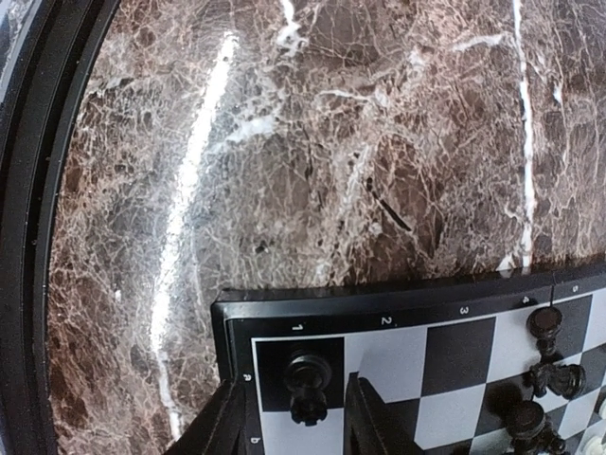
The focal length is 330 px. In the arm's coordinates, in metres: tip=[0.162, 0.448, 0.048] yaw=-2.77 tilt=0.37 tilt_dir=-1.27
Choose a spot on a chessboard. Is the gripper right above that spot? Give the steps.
Chessboard: at (447, 354)
Spot straight below the gripper: (295, 393)
Offset right in the picture: about 0.060 m
Offset up in the picture: about 0.001 m
Picture right, in the arm's axes = (cos(yaw), sin(yaw)) = (cos(-2.77), sin(-2.77)) = (-0.932, -0.363)
Picture up, in the arm's axes = (-sin(yaw), cos(yaw)) = (0.363, -0.932)
Move = offset right * picture right + offset up * picture up = 0.060 * (-0.932, -0.363) + 0.001 * (0.363, -0.932) = (-0.056, -0.023) m
Goal = tip + move = (0.162, 0.448) + (-0.056, -0.023) = (0.106, 0.425) m
Length of the move = sqrt((-0.056)^2 + (-0.023)^2) = 0.061 m
Lined up (within 0.02 m)? 0.061 >= 0.02, so no
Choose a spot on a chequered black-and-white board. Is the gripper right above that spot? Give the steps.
Chequered black-and-white board: at (451, 378)
Spot straight below the gripper: (295, 393)
Offset right in the picture: about 0.064 m
Offset up in the picture: about -0.010 m, after correcting for the viewing angle (in raw pixels, the point is above the landing spot)
Picture right, in the arm's axes = (cos(yaw), sin(yaw)) = (cos(-2.77), sin(-2.77)) = (-0.932, -0.363)
Picture up, in the arm's axes = (-sin(yaw), cos(yaw)) = (0.363, -0.932)
Move = offset right * picture right + offset up * picture up = 0.064 * (-0.932, -0.363) + (-0.010) * (0.363, -0.932) = (-0.063, -0.014) m
Goal = tip + move = (0.162, 0.448) + (-0.063, -0.014) = (0.099, 0.434) m
Length of the move = sqrt((-0.063)^2 + (-0.014)^2) = 0.065 m
Lined up (within 0.02 m)? 0.065 >= 0.02, so no
